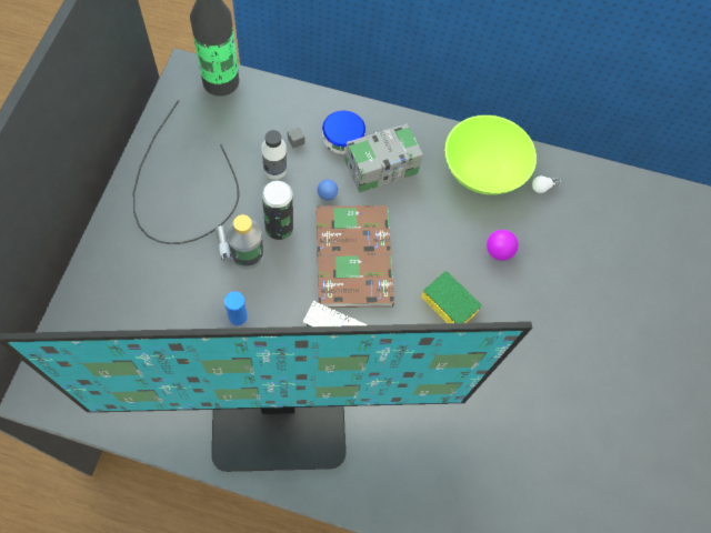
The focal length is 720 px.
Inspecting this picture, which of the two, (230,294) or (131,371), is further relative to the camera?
(230,294)

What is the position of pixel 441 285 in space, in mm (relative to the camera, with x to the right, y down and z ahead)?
(151, 34, 1284)

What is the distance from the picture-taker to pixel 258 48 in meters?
1.972

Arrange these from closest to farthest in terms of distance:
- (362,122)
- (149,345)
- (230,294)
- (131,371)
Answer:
1. (149,345)
2. (131,371)
3. (230,294)
4. (362,122)

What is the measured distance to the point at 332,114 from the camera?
141.7cm

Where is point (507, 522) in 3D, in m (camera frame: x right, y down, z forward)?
(0.240, 0.408, 1.164)

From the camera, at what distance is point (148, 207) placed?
1.347 metres

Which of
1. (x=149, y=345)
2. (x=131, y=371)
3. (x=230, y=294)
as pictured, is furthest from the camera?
(x=230, y=294)

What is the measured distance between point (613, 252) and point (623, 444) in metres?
0.355

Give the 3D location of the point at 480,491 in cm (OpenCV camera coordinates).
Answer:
(20.1, 36.4, 118.1)

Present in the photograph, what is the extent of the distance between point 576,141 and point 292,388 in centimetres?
128.7

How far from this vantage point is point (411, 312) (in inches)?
51.09

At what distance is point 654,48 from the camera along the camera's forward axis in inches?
63.95

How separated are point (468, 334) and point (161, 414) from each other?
2.002 feet

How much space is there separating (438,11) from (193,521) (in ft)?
4.721

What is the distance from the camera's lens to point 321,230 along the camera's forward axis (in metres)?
1.330

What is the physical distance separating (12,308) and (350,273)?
61.0 cm

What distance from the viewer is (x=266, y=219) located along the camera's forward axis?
1.280 metres

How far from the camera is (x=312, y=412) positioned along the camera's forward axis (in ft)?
3.944

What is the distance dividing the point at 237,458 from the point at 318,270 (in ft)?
1.167

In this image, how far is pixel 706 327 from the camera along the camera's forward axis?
4.351 feet

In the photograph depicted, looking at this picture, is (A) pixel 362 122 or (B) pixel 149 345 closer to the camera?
(B) pixel 149 345

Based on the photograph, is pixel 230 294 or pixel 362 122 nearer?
pixel 230 294
